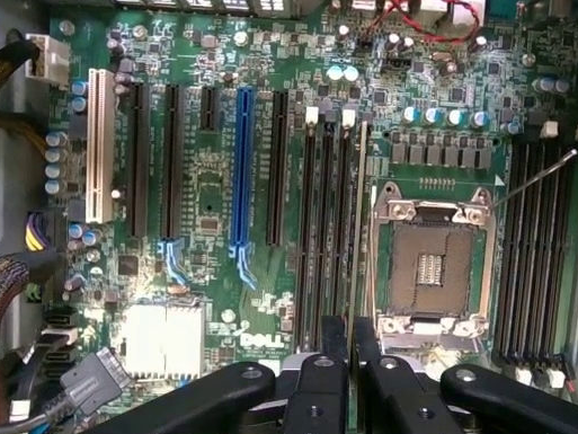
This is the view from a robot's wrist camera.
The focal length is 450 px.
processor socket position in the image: (433, 266)
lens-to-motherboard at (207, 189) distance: 265 millimeters
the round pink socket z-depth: no round pink socket in view
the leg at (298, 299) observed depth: not in the image
